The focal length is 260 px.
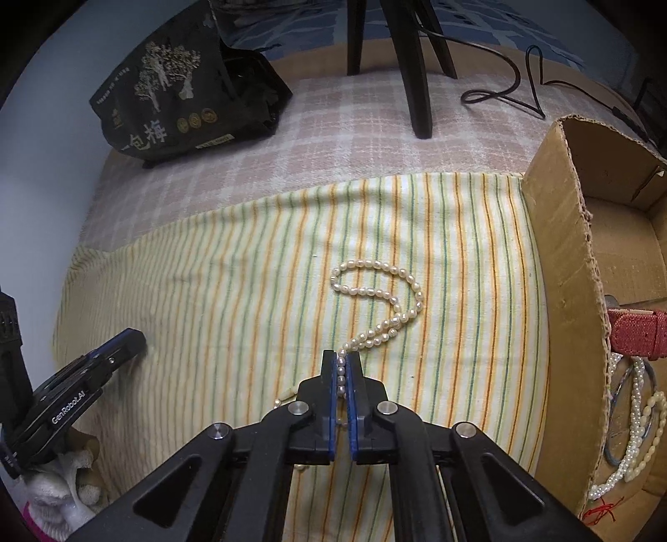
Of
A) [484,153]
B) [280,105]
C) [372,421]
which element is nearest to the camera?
[372,421]

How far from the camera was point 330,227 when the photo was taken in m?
0.147

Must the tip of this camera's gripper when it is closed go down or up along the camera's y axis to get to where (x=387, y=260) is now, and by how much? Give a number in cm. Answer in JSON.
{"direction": "up", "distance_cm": 5.2}

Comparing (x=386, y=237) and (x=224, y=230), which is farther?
(x=224, y=230)

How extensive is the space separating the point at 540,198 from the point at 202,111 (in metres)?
0.251

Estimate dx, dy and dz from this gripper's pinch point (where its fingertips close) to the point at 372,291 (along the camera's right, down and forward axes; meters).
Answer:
(0.018, -0.036, 0.002)

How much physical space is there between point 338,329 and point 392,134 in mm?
143

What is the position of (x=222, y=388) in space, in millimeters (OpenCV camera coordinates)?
(-71, 61, 141)

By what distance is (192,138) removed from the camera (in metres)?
0.186

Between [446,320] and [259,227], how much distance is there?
12.7cm

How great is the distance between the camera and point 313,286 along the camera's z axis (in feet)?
0.463

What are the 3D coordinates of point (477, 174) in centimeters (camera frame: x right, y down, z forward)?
(8.8, -7.2, 13.0)

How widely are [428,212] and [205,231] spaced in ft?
0.515

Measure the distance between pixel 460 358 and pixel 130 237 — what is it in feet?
1.040

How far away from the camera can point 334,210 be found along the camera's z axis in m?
0.148

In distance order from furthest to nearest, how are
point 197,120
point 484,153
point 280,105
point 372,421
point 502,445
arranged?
point 280,105 → point 197,120 → point 484,153 → point 502,445 → point 372,421

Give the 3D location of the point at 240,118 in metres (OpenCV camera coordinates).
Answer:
(-0.079, -0.142, 0.166)

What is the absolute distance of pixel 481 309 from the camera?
115 millimetres

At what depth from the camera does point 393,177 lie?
0.140m

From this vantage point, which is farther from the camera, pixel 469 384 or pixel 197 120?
pixel 197 120

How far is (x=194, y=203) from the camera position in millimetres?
190

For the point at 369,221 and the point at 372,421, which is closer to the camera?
the point at 372,421

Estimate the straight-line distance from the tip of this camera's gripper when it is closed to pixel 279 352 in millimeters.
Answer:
33

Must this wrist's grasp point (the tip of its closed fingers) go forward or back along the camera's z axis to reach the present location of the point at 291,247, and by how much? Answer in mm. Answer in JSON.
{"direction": "forward", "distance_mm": 21}

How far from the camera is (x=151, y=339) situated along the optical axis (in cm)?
16.8

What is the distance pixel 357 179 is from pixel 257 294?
0.092 m

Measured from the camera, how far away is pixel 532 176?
0.339 ft
